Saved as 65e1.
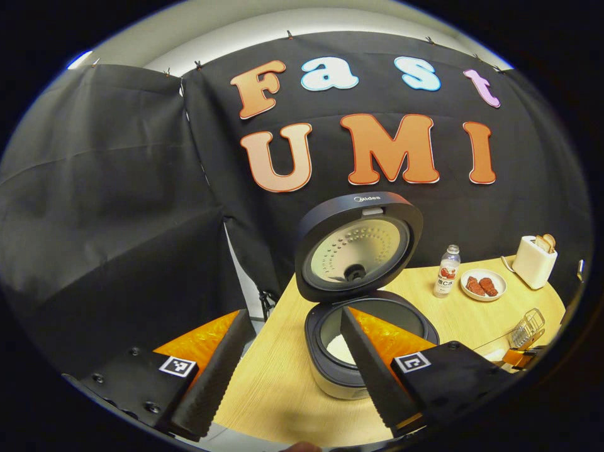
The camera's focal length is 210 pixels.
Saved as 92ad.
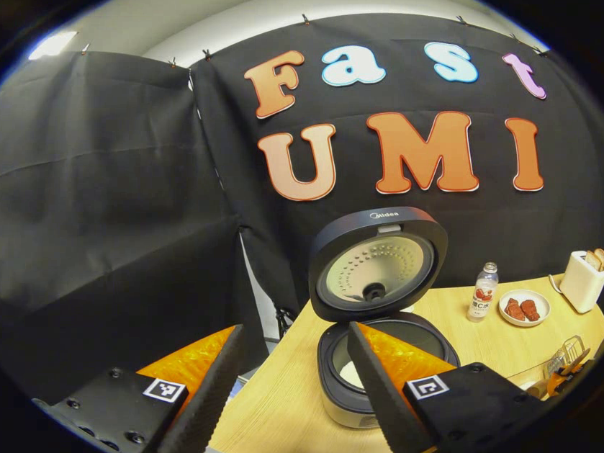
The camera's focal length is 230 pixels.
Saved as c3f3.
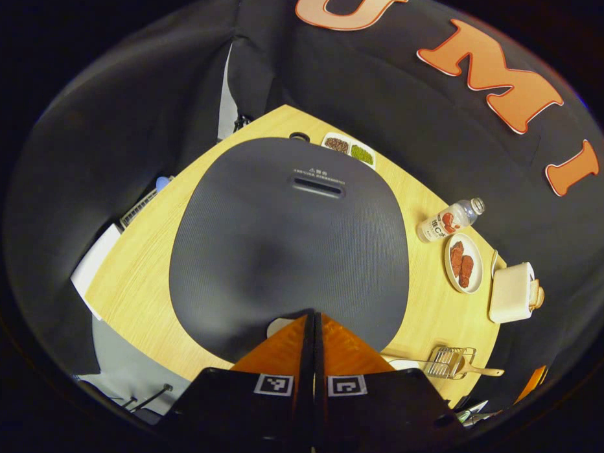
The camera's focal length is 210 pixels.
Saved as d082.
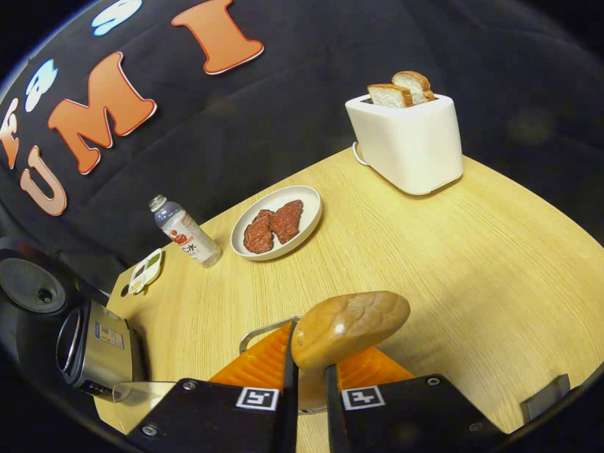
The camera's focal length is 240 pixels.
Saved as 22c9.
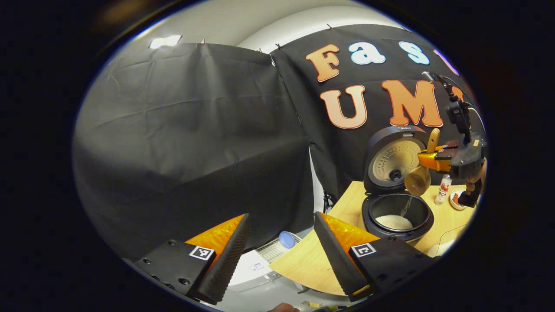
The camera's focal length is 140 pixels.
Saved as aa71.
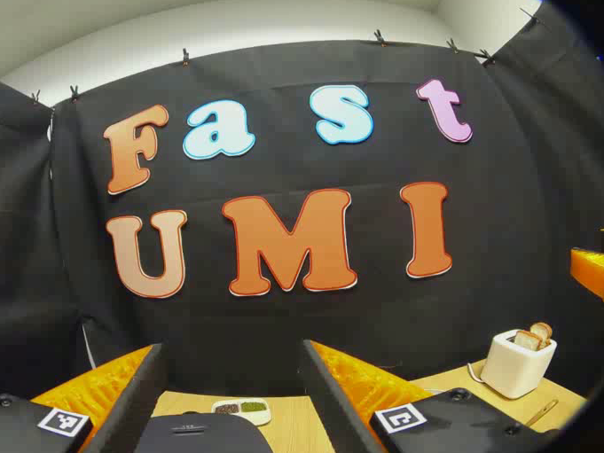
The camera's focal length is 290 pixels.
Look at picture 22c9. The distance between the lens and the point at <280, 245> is 126.4 cm.
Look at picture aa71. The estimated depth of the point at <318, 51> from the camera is 82.9 cm.
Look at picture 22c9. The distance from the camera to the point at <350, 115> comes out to 79.6 cm.
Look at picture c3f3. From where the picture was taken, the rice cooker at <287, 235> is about 16.7 cm away.
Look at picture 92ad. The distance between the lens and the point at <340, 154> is 77.0 cm.
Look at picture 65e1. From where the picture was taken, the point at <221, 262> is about 103.6 cm away.
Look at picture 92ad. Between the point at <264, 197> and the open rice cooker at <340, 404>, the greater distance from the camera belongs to the point at <264, 197>.
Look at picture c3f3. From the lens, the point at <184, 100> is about 62.3 cm away.
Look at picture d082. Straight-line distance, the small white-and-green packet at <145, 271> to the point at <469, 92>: 113.6 cm.
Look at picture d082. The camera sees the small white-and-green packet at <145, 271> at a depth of 60.2 cm.
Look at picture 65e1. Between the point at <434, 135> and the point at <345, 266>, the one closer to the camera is the point at <345, 266>.
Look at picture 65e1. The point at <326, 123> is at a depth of 67.8 cm.
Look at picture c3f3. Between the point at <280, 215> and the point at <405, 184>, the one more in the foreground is the point at <280, 215>.
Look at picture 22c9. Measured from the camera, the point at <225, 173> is 63.3 cm away.
